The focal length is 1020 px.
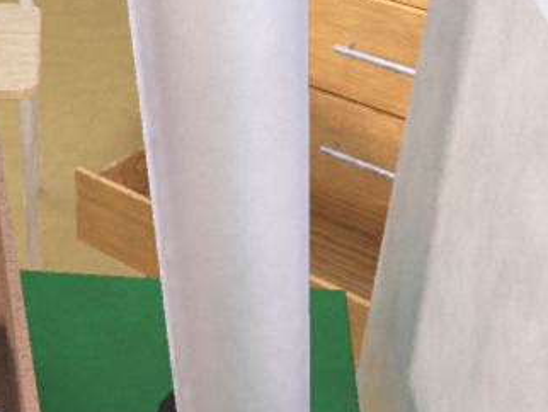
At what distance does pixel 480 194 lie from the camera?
588 mm

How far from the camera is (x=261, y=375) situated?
0.479 m

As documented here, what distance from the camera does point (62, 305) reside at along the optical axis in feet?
2.795

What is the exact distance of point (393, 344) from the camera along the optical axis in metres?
0.802
